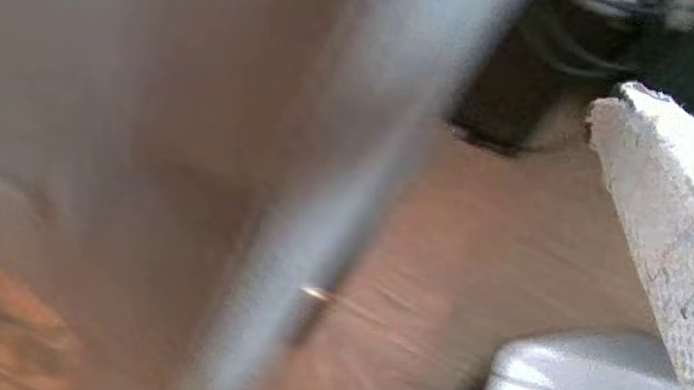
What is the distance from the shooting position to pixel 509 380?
593mm

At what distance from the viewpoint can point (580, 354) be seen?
0.623 meters

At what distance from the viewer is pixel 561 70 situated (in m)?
0.924

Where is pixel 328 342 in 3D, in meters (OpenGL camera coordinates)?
(-0.022, -0.156, -0.849)

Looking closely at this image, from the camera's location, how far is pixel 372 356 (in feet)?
2.813

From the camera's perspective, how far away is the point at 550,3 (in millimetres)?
886

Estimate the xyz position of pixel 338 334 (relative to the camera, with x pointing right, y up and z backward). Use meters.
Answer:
(-0.012, -0.149, -0.859)

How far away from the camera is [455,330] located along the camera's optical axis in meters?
0.921

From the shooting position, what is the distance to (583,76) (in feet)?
3.032

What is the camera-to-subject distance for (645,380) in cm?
61.5

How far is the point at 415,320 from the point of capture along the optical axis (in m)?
0.910
